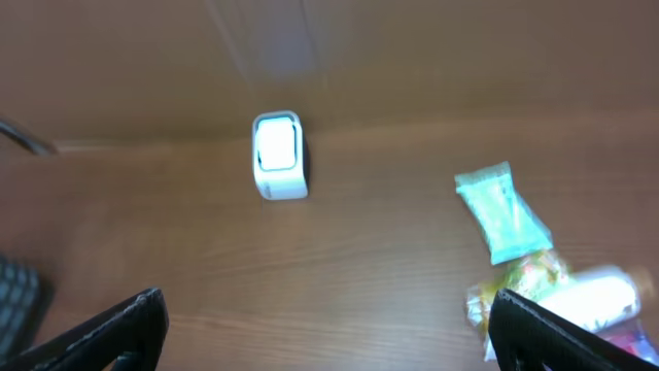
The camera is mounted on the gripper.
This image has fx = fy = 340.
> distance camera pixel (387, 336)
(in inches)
18.3
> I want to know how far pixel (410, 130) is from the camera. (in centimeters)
64.2
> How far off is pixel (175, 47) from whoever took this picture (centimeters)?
56.2
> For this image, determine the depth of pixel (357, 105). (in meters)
0.633
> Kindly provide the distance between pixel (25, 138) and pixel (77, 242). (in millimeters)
375
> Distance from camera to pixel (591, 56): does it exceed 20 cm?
Yes
